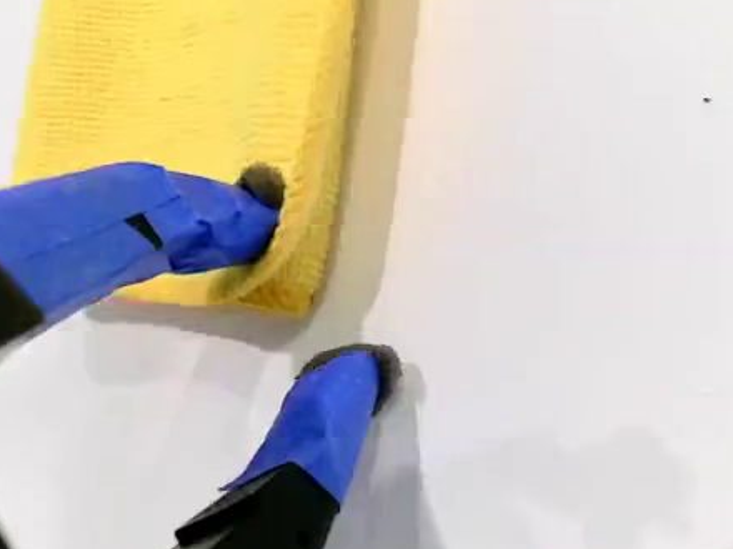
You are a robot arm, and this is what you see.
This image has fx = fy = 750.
please estimate depth for point x=610, y=197
1) 14 centimeters
2) 29 centimeters
Answer: 1
How far is point x=713, y=122 from where the picture was taken?
1) 21 centimeters
2) 34 centimeters
3) 53 centimeters
4) 14 centimeters
Answer: 4
I need the actual distance from point x=645, y=463 to point x=678, y=353, not the on-screen one. Give it in cm.
Answer: 2 centimeters
